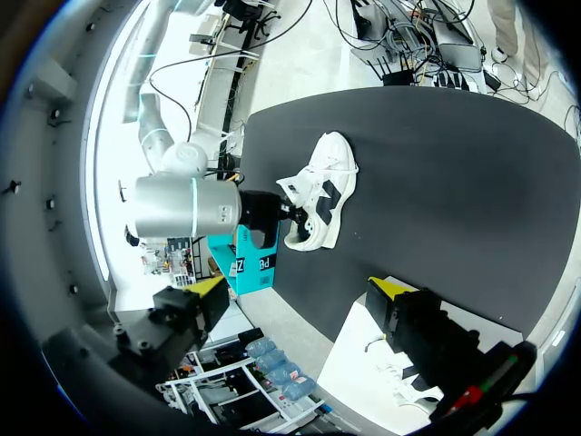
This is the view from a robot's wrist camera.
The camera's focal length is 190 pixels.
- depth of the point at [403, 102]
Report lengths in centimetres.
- Looks like 30.0 centimetres.
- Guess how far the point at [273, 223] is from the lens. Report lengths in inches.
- Looks like 14.1 inches.
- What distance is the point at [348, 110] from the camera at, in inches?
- It's roughly 16.2 inches from the lens.
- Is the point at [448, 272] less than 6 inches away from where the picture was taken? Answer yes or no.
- no
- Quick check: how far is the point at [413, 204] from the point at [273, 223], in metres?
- About 0.273 metres apart.
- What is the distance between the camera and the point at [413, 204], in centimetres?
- The point at [413, 204] sits about 31.6 centimetres away.
